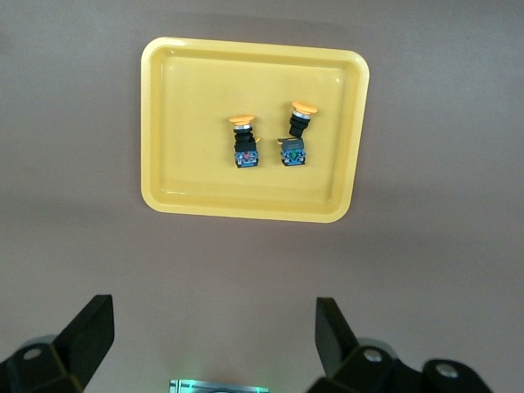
Prompt: From the tips of the fingers, how far forward along the approach axis is the yellow tray near [200, 83]?
(1) 81 centimetres (2) 347 centimetres (3) 167 centimetres (4) 39 centimetres
Response: 4

Prompt: What's the planar correction from the current tool axis to the yellow tray near [200, 83]?
(1) right 5 centimetres; down 17 centimetres (2) right 5 centimetres; up 17 centimetres (3) left 5 centimetres; up 17 centimetres (4) left 5 centimetres; down 17 centimetres
Response: 3

